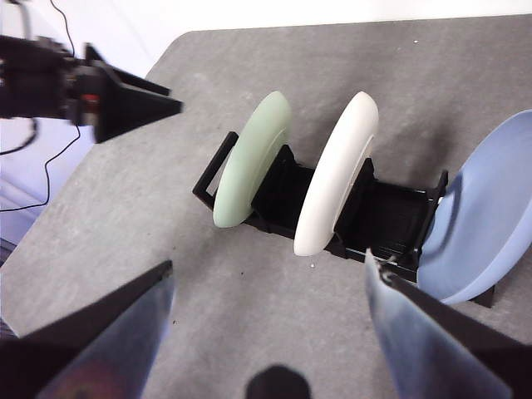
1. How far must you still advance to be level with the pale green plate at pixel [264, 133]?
The pale green plate at pixel [264, 133]: 320 mm.
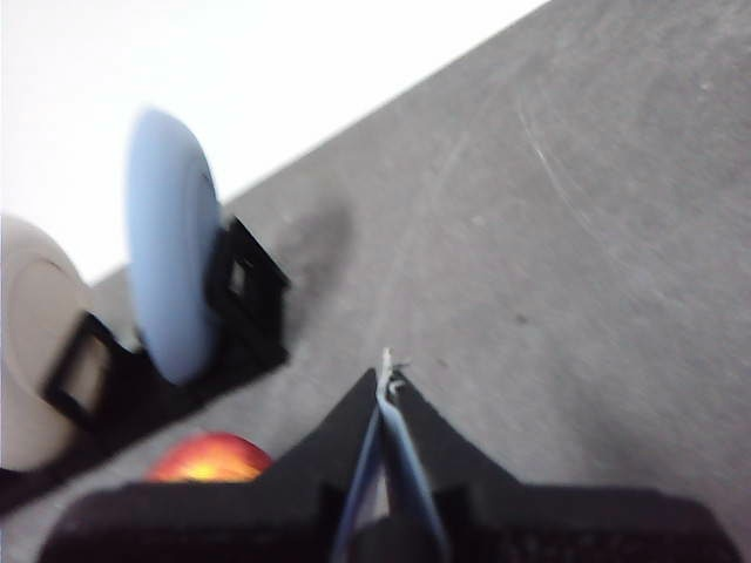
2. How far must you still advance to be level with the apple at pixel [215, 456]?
The apple at pixel [215, 456]: 95 mm.
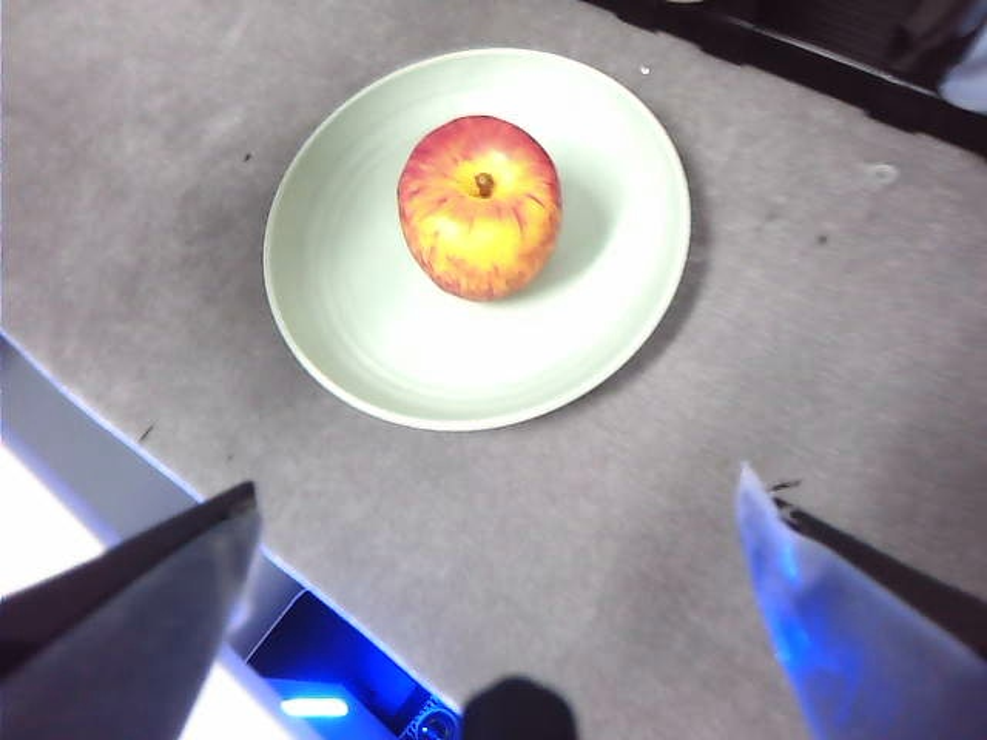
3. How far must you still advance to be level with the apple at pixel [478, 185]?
The apple at pixel [478, 185]: 171 mm.
